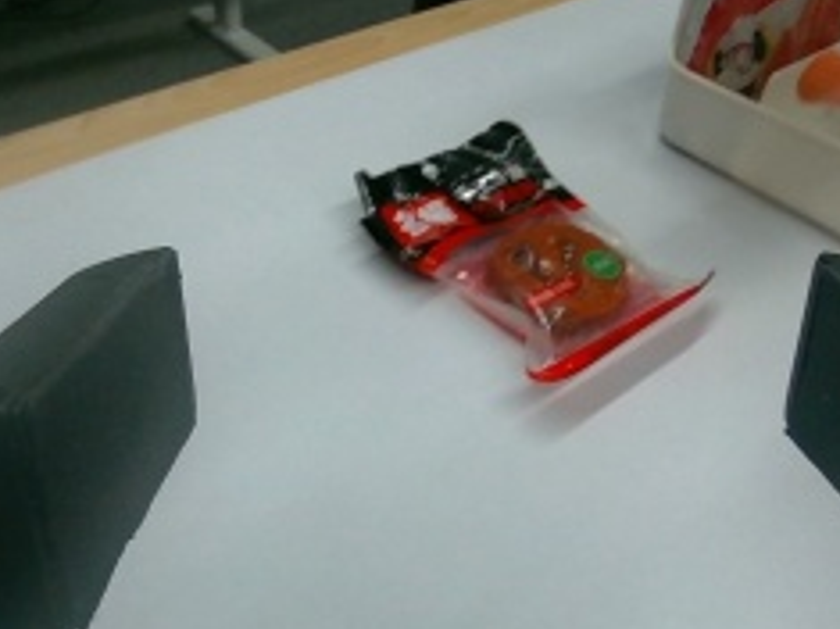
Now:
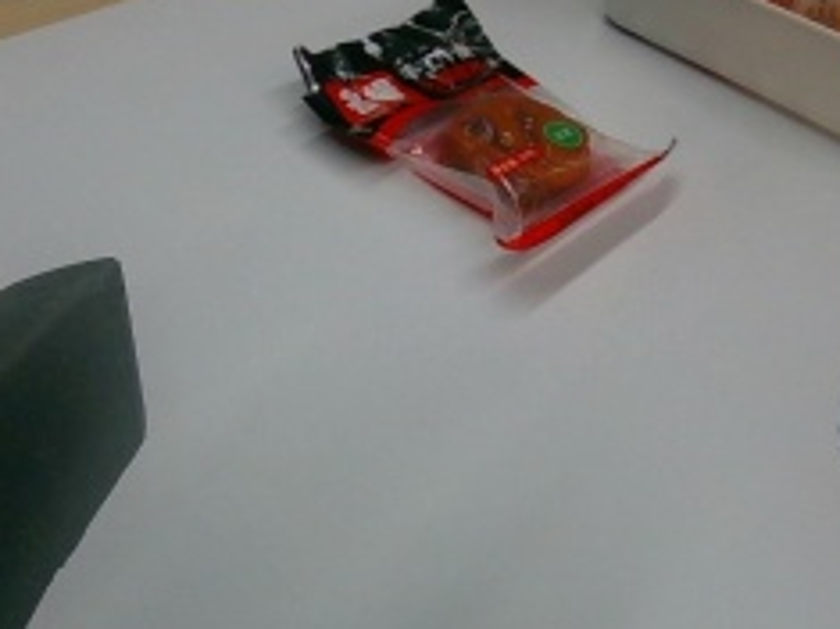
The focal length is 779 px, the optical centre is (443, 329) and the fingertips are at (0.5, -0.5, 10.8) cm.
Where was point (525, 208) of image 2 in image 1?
[557, 338]
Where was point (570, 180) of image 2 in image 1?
[605, 310]
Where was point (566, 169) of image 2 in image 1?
[602, 299]
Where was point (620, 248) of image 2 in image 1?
[650, 378]
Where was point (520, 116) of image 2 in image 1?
[562, 244]
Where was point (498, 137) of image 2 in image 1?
[538, 267]
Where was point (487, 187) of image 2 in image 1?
[523, 317]
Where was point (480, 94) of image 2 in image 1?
[528, 220]
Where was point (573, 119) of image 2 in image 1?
[615, 247]
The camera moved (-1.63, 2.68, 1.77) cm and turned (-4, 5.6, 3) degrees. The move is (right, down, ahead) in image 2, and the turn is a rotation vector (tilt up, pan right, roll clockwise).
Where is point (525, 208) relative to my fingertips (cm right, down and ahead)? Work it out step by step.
Same point in image 1: (557, 338)
Lens distortion: small
Without the rotation = (557, 338) rotated by (4, -5.6, -3) degrees = (479, 280)
Disparity in y = 280 - 208 = 72 px
Pixels from centre = 280 - 329 = -49 px
Depth = (focal length · move down - pixels from centre · move ahead) / disparity = (779 · 2.68 - (-49) · 1.77) / 72 = (2087.72 - (-86.73)) / 72 = 2174.45 / 72 = 30.2 cm
Right of the camera = (x - centre x) · depth / focal length = (525 - 443) · 30.2 / 779 = 3.2 cm
Down from the camera = (y - centre y) · depth / focal length = (208 - 329) · 30.2 / 779 = -4.7 cm
From the fingertips = (right, down, depth) - fingertips = (3.2, -4.7, 30.2) - (0.5, -0.5, 10.8) = (2.7, -4.2, 19.4) cm
Between the fingers? no
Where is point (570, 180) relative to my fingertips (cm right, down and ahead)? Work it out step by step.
Same point in image 1: (605, 310)
Lens distortion: small
Without the rotation = (605, 310) rotated by (4, -5.6, -3) degrees = (525, 250)
Disparity in y = 250 - 180 = 70 px
Pixels from centre = 250 - 329 = -79 px
Depth = (focal length · move down - pixels from centre · move ahead) / disparity = (779 · 2.68 - (-79) · 1.77) / 70 = (2087.72 - (-139.83)) / 70 = 2227.55 / 70 = 31.8 cm
Right of the camera = (x - centre x) · depth / focal length = (570 - 443) · 31.8 / 779 = 5.2 cm
Down from the camera = (y - centre y) · depth / focal length = (180 - 329) · 31.8 / 779 = -6.1 cm
From the fingertips = (right, down, depth) - fingertips = (5.2, -6.1, 31.8) - (0.5, -0.5, 10.8) = (4.7, -5.6, 21.0) cm
Between the fingers? no
